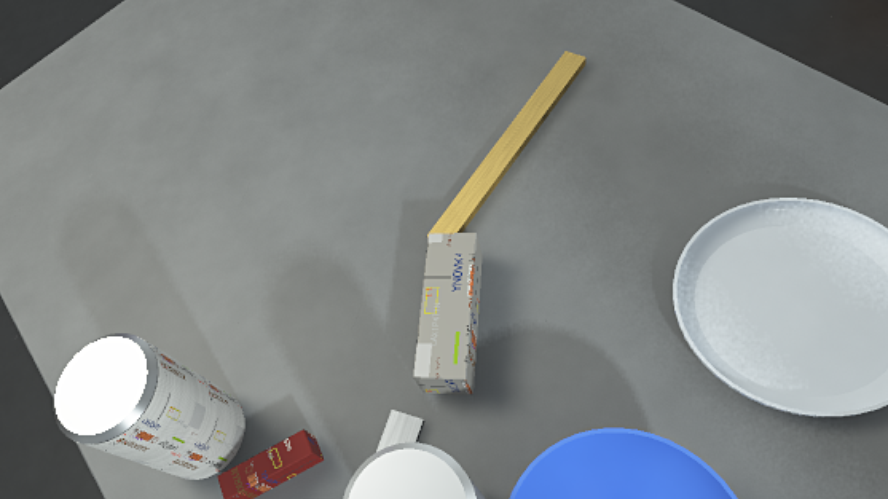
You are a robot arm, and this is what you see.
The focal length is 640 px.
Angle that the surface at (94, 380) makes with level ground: 0°
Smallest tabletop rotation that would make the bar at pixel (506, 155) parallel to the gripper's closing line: 55°
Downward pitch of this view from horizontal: 59°
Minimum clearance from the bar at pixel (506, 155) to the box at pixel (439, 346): 0.4 cm
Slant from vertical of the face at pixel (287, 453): 89°
